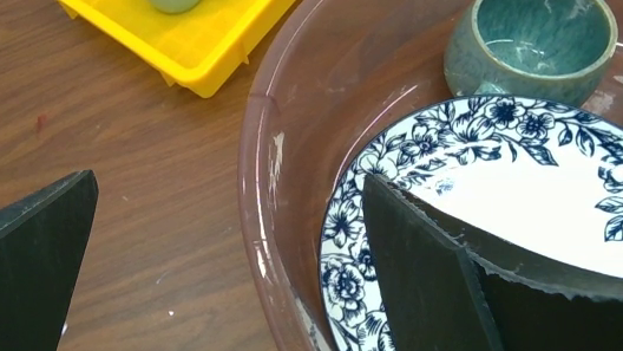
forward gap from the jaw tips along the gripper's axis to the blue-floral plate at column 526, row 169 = 0.080 m
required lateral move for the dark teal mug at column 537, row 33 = right
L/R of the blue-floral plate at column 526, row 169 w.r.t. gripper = right
